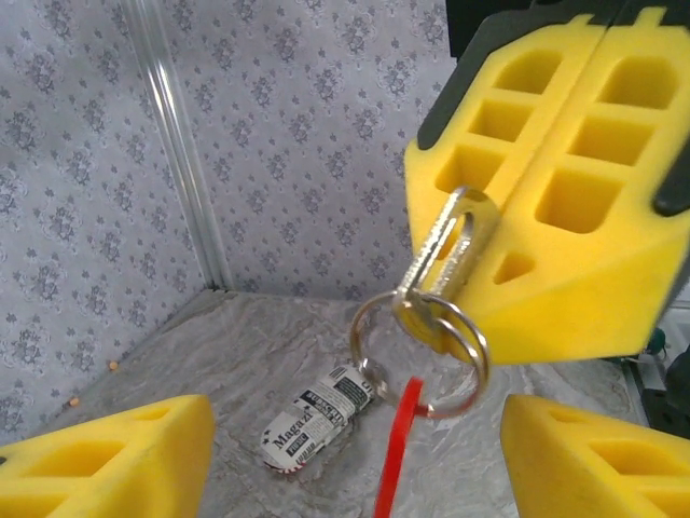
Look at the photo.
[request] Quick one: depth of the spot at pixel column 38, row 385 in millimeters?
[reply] 579 mm.
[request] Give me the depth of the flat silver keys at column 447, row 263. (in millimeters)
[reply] 65 mm.
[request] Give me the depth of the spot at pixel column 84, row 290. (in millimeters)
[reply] 639 mm.
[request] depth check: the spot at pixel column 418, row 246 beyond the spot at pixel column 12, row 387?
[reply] No.
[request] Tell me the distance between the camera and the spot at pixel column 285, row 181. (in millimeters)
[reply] 774 mm.
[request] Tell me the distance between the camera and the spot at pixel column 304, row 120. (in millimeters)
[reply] 709 mm.
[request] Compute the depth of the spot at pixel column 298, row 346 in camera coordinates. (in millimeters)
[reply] 655 mm.
